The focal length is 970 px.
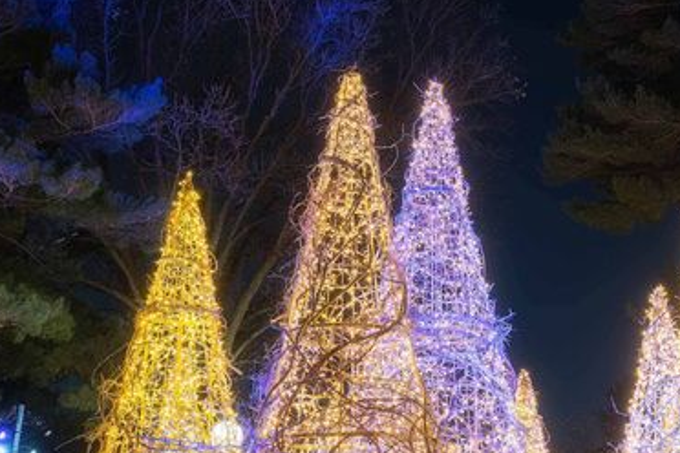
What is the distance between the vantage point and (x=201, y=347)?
8511 mm

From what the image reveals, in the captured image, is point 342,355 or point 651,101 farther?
point 651,101

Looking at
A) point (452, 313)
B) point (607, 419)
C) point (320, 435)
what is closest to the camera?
point (320, 435)

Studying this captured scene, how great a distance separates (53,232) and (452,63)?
896cm

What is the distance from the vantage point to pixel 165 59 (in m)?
21.1

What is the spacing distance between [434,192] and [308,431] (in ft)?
7.91

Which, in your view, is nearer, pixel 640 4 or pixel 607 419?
pixel 640 4

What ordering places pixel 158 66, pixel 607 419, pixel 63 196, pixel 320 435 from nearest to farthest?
1. pixel 320 435
2. pixel 63 196
3. pixel 158 66
4. pixel 607 419

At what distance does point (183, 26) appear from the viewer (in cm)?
2104

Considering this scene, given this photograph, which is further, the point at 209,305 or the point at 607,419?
the point at 607,419

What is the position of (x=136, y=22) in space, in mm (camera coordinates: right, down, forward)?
(-4208, -4250, 21259)

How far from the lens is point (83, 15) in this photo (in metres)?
20.9

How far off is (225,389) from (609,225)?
12.1m

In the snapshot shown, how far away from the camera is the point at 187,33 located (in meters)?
21.0

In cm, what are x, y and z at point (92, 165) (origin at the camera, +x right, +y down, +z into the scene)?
(-443, -109, 1832)

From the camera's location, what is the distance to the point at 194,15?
2110 cm

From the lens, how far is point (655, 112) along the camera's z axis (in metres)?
17.2

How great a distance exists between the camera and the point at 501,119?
71.5 ft

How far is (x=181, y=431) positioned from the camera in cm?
811

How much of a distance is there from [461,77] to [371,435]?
51.9ft

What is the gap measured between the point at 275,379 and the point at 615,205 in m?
12.6

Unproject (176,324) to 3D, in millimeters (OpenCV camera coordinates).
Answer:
(-1354, 826, 8339)

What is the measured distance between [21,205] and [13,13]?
3092mm
